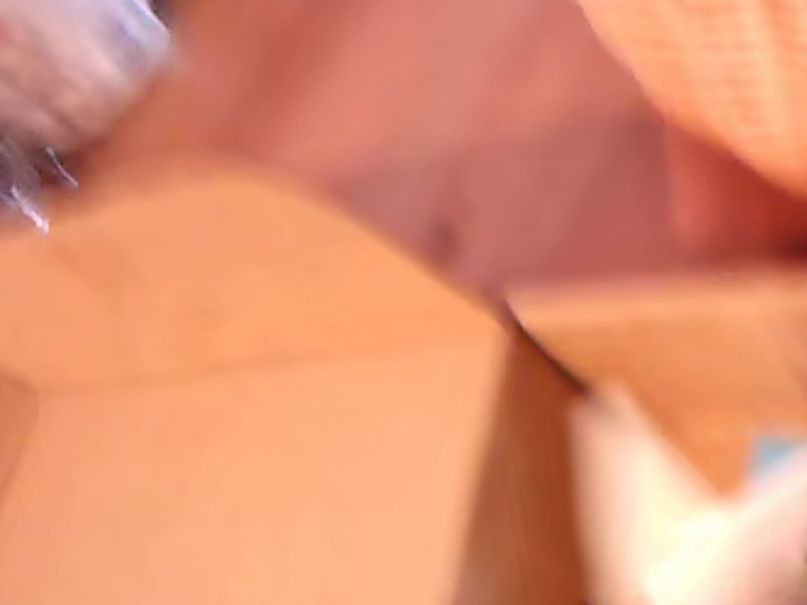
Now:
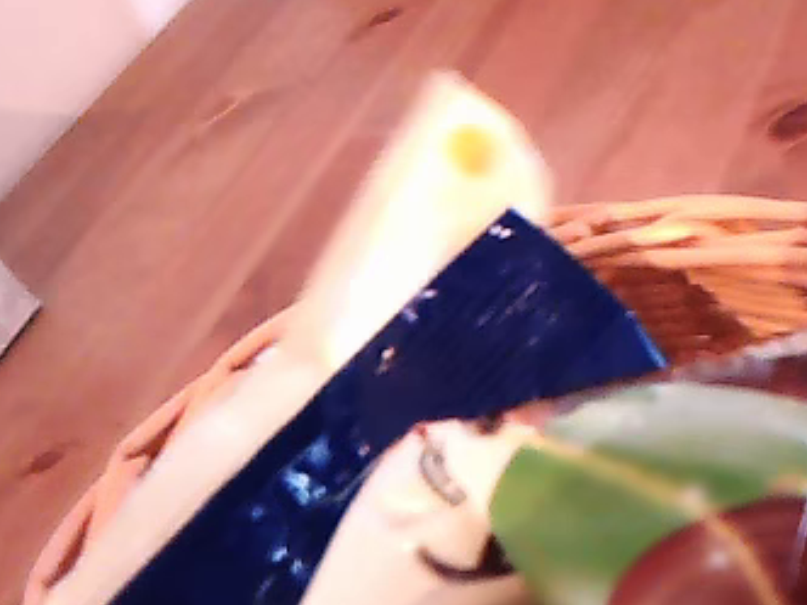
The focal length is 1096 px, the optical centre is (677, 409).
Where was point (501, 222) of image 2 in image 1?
out of view
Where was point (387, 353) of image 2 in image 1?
out of view
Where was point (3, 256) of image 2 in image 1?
out of view
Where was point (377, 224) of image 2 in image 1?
out of view
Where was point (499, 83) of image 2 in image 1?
out of view
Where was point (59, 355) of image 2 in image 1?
out of view
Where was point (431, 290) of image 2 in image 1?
out of view
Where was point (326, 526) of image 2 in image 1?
out of view
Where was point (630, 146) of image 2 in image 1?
out of view
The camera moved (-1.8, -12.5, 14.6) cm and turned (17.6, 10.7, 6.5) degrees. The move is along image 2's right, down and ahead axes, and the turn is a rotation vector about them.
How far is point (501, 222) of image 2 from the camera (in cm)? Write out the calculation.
In image 1: out of view, so can't triangulate
Depth ≈ 16.5 cm
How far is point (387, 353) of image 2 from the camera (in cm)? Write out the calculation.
In image 1: out of view, so can't triangulate
Depth ≈ 15.6 cm
